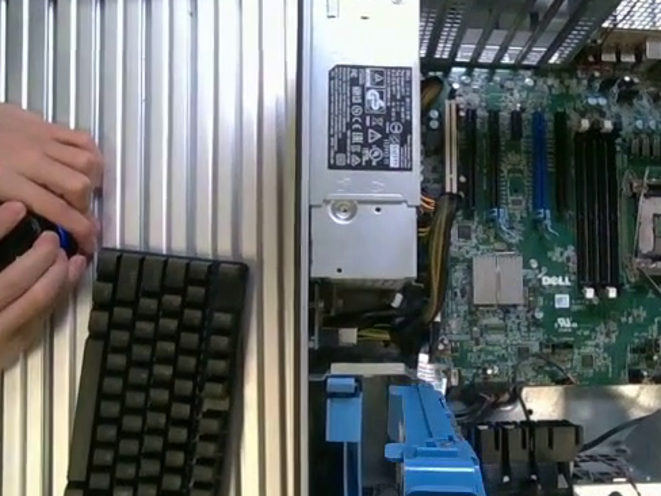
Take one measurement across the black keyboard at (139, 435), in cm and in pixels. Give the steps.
Actual size ≈ 12.4 cm
Edge pixels: (74, 426), (226, 448)
Size in pixels = √((226 − 74)² + (448 − 426)²) = 154 px
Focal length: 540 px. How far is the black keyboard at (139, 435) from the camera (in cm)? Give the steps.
Distance = focal length × actual size / size in pixels = 540 × 12.4 / 154 = 43.5 cm
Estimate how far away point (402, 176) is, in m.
0.321
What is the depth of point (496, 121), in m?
0.473
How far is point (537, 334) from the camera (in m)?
0.472
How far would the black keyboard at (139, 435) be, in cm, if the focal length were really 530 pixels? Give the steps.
Distance = focal length × actual size / size in pixels = 530 × 12.4 / 154 = 42.7 cm
